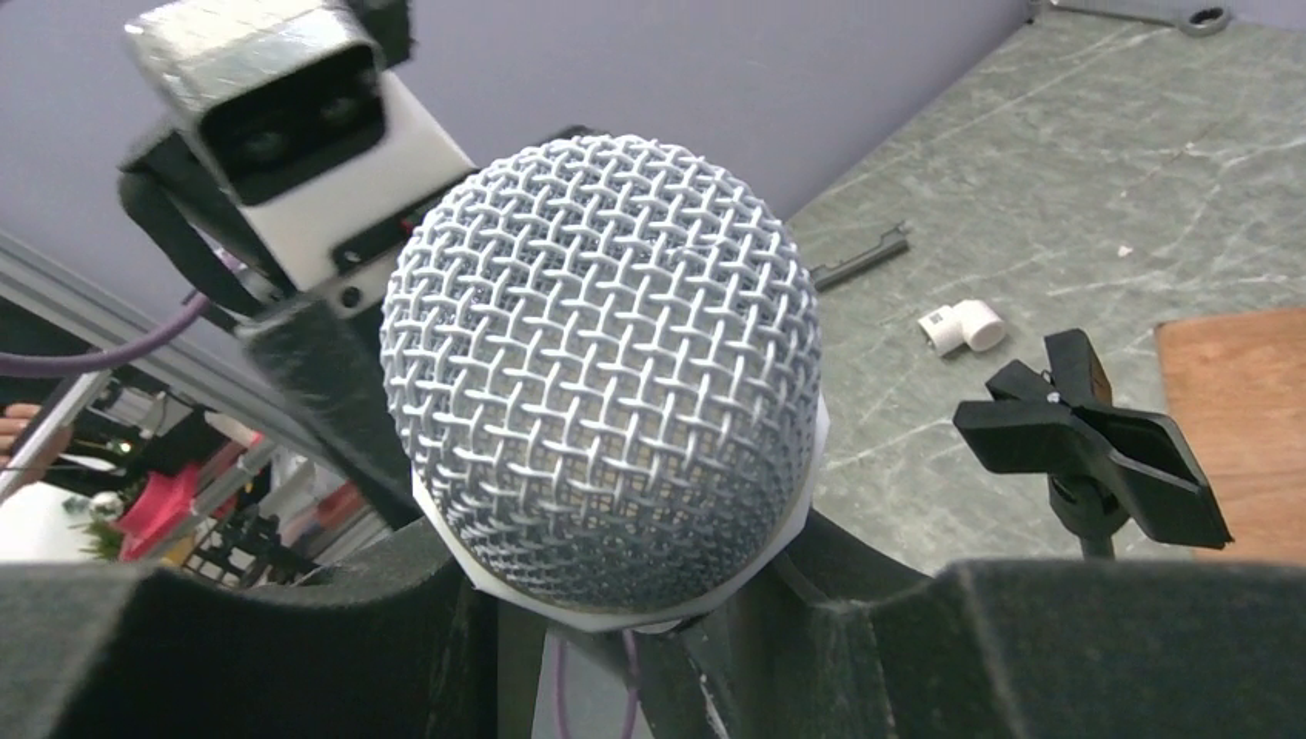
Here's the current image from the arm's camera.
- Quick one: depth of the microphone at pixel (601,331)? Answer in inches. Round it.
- roughly 3 in
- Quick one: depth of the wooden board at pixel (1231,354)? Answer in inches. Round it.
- roughly 18 in
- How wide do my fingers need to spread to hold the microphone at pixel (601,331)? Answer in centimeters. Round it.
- roughly 5 cm
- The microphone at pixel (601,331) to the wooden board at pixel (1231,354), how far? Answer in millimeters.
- roughly 567 mm
